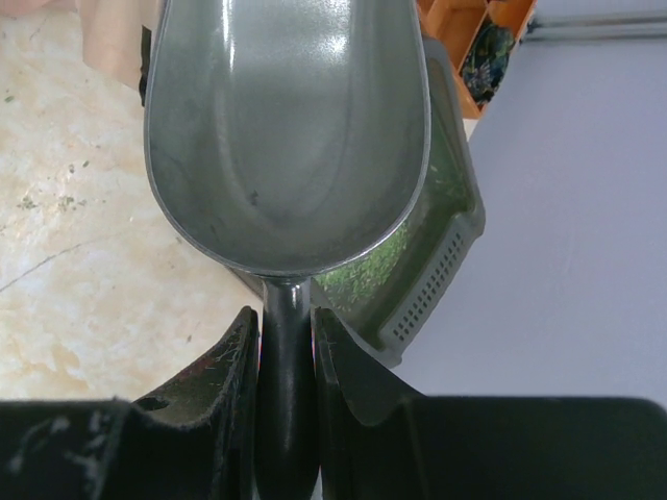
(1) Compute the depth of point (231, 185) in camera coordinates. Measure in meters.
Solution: 0.152 m
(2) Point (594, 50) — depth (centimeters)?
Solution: 70.3 cm
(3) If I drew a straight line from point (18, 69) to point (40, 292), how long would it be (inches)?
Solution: 5.8 in
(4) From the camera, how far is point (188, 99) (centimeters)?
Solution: 14.1 cm
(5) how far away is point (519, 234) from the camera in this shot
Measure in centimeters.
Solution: 66.4 cm
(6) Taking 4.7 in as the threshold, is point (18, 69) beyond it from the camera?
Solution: yes
